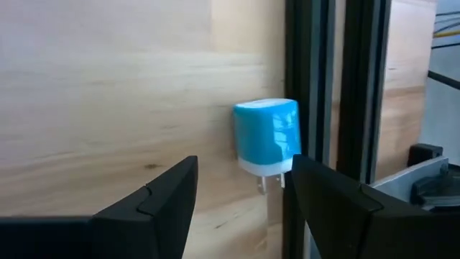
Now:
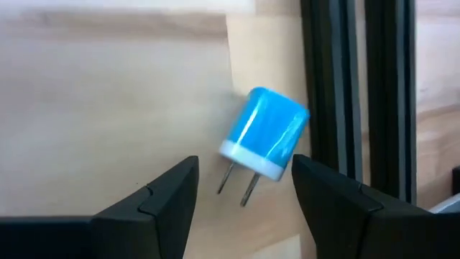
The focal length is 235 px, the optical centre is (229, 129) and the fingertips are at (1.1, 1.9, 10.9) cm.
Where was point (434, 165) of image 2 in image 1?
[394, 140]
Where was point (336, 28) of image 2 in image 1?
out of view
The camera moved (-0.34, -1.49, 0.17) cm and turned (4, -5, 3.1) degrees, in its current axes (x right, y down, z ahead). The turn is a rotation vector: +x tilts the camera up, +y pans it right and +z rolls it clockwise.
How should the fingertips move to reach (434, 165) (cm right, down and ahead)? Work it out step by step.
Same point in image 1: (394, 140)
Lens distortion: small
Corrected for the turn = (394, 140) rotated by (-4, 5, -3.1) degrees = (428, 148)
Parallax in y = 148 - 165 = -17 px
Pixels from centre = 148 - 129 = 19 px
Depth = (focal length · move down - pixels from centre · move ahead) / parallax = (235 · (-1.49) - 19 · 0.17) / (-17) = (-350.15 - 3.23) / (-17) = -353.38 / (-17) = 20.8 cm
Right of the camera ≈ 18.5 cm
Down from the camera ≈ 3.3 cm
From the fingertips = (right, down, depth) - fingertips = (18.5, 3.3, 20.8) - (1.1, 1.9, 10.9) = (17.4, 1.4, 9.9) cm
Between the fingers? no
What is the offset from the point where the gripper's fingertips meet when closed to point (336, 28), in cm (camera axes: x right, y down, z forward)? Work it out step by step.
Same point in image 1: out of view, so can't triangulate
Depth by eye ≈ 13.0 cm
Right of the camera = (x - centre x) · depth / focal length = (336 - 229) · 13.0 / 235 = 5.9 cm
Down from the camera = (y - centre y) · depth / focal length = (28 - 129) · 13.0 / 235 = -5.6 cm
From the fingertips = (right, down, depth) - fingertips = (5.9, -5.6, 13.0) - (1.1, 1.9, 10.9) = (4.8, -7.5, 2.1) cm
Between the fingers? no
